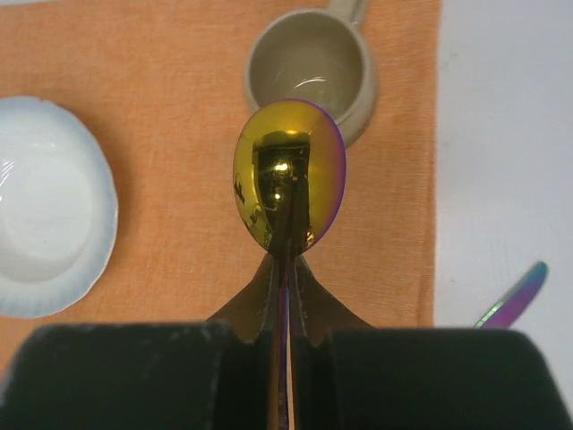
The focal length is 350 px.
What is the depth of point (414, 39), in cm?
28.5
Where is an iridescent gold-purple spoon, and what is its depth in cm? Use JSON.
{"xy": [289, 170], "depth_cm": 12.5}
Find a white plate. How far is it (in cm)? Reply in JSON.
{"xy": [40, 206], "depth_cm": 35.3}
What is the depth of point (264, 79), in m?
0.258
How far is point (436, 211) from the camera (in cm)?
30.3
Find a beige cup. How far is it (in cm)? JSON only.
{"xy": [312, 67], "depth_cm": 28.9}
